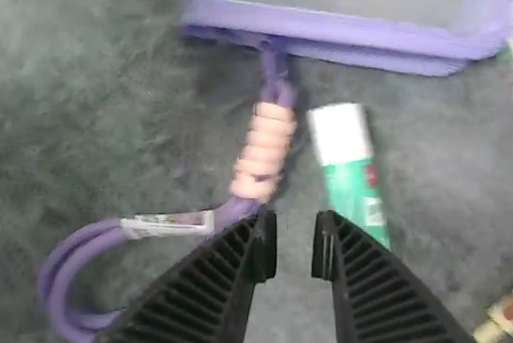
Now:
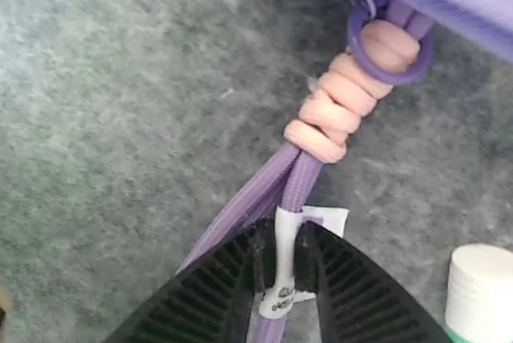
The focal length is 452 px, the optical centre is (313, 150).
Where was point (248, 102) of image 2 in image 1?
[165, 24]
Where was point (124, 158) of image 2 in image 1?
[79, 74]
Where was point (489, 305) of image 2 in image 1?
[348, 130]
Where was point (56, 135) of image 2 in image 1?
[31, 63]
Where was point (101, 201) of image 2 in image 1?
[62, 109]
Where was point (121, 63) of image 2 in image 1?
[78, 8]
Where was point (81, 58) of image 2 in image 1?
[51, 8]
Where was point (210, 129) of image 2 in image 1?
[139, 46]
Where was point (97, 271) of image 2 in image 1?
[58, 168]
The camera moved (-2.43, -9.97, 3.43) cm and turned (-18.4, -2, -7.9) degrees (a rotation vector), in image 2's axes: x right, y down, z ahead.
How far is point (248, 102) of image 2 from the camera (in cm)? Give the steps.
In image 1: (165, 24)
Lens distortion: small
With the camera's turn undone = (165, 24) rotated by (18.4, 2, 7.9) degrees = (192, -174)
Parallax in y = -174 - 102 = -276 px
Pixels from centre = -174 - 150 = -324 px
Depth = (focal length * move down - pixels from centre * move ahead) / parallax = (452 * (-9.97) - (-324) * 3.43) / (-276) = (-4506.44 - (-1111.32)) / (-276) = -3395.12 / (-276) = 12.3 cm
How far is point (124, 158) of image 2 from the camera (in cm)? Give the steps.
In image 1: (79, 74)
Lens distortion: small
With the camera's turn undone = (79, 74) rotated by (18.4, 2, 7.9) degrees = (95, -122)
Parallax in y = -122 - 158 = -280 px
Pixels from centre = -122 - 150 = -272 px
Depth = (focal length * move down - pixels from centre * move ahead) / parallax = (452 * (-9.97) - (-272) * 3.43) / (-280) = (-4506.44 - (-932.96)) / (-280) = -3573.48 / (-280) = 12.8 cm
